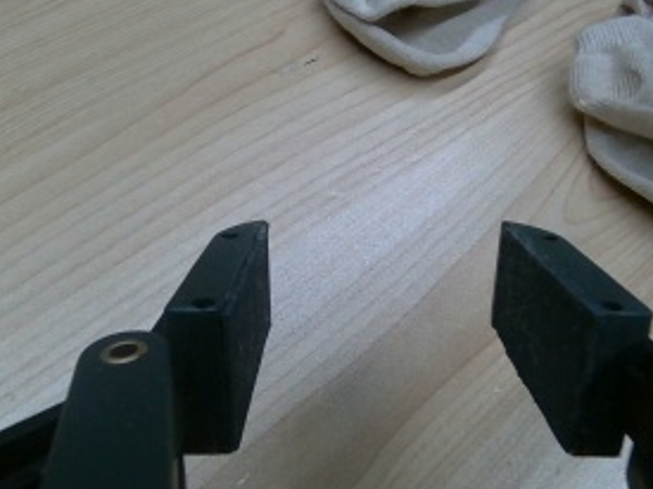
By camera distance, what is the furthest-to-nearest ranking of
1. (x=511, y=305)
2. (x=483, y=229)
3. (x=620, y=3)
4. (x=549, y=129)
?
(x=620, y=3), (x=549, y=129), (x=483, y=229), (x=511, y=305)

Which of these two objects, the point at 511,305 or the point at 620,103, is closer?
the point at 511,305

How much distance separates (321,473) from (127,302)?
0.228 ft

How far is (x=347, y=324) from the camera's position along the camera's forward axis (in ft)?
0.464

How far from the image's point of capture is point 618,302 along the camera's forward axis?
0.234 feet

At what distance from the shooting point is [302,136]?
176 mm

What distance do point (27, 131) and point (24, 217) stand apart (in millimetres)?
36

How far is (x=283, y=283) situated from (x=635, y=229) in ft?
0.363

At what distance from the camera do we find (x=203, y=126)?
17.7cm

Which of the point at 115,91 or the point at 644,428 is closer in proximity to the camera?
the point at 644,428

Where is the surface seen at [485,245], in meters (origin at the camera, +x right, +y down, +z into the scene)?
(0.048, 0.000, 0.155)

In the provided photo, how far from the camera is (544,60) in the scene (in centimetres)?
19.9

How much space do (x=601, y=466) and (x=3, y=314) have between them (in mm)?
159

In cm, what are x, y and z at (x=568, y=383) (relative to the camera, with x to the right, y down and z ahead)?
(3.6, 2.1, 7.6)

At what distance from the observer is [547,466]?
123 millimetres

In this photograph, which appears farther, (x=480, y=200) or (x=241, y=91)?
(x=241, y=91)

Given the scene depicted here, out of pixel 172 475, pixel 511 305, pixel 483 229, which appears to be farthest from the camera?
pixel 483 229

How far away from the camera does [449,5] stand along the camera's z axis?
7.77 inches

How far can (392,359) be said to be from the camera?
0.137 meters

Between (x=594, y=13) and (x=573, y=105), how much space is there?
6.1 centimetres

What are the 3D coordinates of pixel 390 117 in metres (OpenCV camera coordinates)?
(0.023, -0.045, 0.182)

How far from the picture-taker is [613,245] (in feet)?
0.511

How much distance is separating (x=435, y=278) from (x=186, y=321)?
9.2 cm
